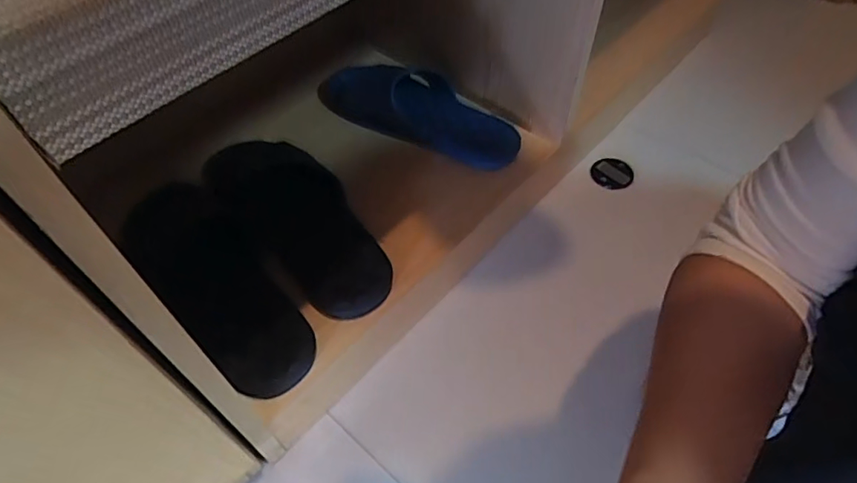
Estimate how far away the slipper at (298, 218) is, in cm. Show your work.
Opposite edges: (234, 144), (381, 304)
Actual size across the line of sight ≈ 23.5 cm
Size in pixels = √((381 - 234)² + (304 - 144)²) = 217 px
Focal length ≈ 530 px
Depth = focal length · actual size / size in pixels = 530 · 23.5 / 217 = 57.4 cm
